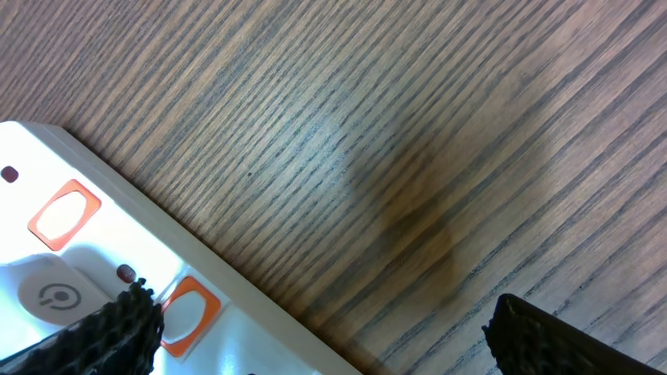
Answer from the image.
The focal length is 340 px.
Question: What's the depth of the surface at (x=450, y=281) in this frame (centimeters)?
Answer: 11.8 centimeters

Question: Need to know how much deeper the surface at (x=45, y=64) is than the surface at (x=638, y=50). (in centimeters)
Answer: 3.3 centimeters

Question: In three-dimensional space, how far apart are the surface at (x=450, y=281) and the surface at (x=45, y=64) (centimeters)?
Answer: 18.2 centimeters

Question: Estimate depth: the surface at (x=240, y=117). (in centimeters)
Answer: 12.7 centimeters

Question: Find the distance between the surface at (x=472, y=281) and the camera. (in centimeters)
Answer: 11.7 centimeters

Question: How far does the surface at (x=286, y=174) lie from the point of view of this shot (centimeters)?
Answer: 12.5 centimeters

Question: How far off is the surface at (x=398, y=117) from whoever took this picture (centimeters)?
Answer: 11.8 centimeters

